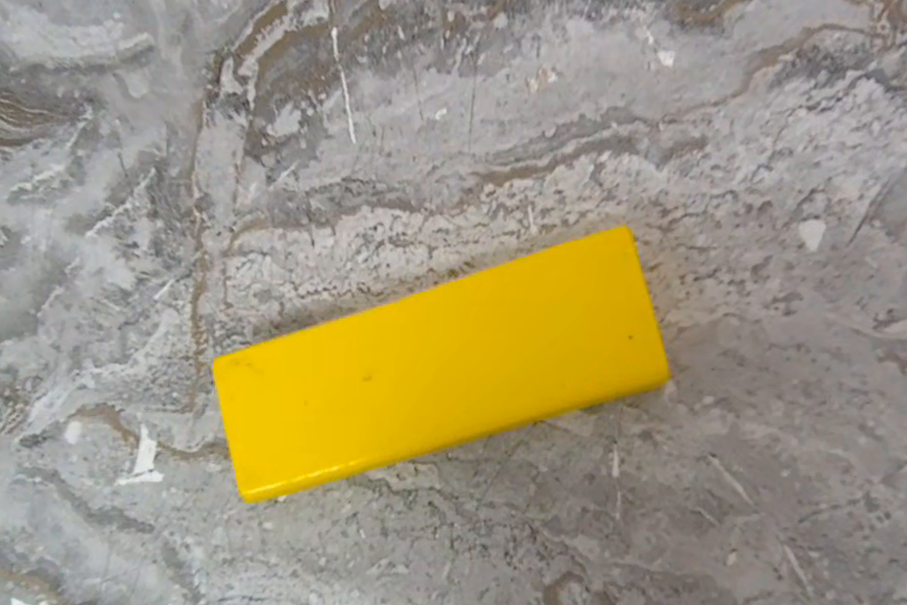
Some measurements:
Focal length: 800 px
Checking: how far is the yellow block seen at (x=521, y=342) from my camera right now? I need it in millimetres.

159

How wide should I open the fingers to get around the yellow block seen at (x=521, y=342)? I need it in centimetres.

3.0

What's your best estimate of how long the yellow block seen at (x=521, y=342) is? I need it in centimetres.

9.1

